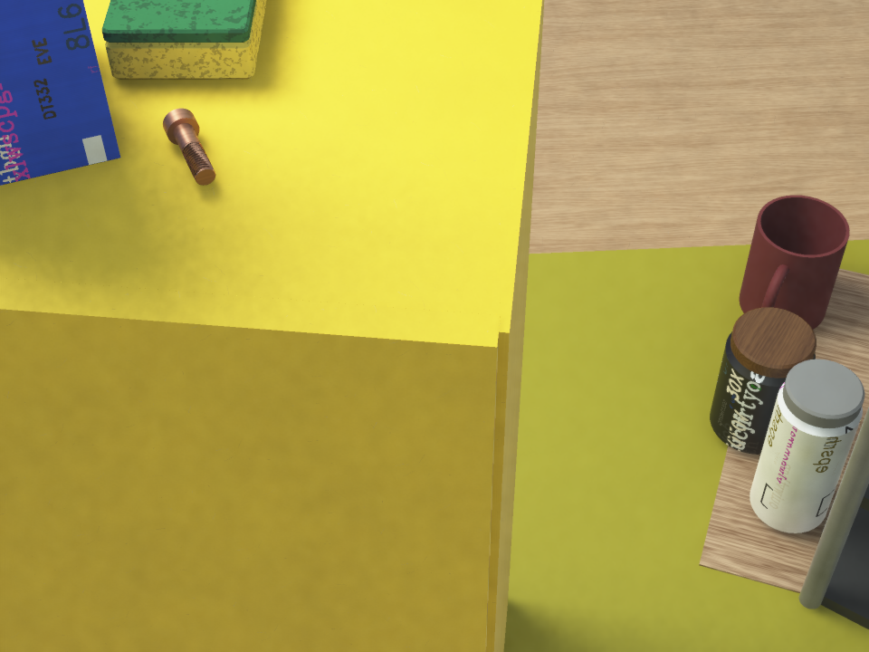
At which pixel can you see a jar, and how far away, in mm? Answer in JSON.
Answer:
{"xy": [757, 374], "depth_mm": 1042}

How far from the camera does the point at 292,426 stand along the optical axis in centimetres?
47.4

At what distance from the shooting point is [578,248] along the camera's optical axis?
2.275m

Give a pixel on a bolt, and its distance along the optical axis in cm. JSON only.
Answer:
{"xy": [189, 144], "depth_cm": 48.6}

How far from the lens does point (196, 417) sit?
1.562ft

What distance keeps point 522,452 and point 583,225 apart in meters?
1.242

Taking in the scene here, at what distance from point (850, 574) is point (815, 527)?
0.164 ft

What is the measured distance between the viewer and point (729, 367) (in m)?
1.060

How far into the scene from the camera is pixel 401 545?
52.3 cm

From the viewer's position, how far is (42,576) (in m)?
0.573

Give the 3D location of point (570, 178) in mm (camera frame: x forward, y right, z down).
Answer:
(2397, 246, -266)

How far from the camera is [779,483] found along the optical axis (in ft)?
3.335

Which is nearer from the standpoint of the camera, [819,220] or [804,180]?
[819,220]

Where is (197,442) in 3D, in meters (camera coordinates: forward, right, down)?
(0.488, -0.087, 0.043)

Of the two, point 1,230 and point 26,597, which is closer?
point 1,230

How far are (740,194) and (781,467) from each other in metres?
1.431

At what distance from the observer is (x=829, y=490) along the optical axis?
1019 millimetres

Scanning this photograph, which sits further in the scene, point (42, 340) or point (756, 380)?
point (756, 380)

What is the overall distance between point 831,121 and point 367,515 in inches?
85.89
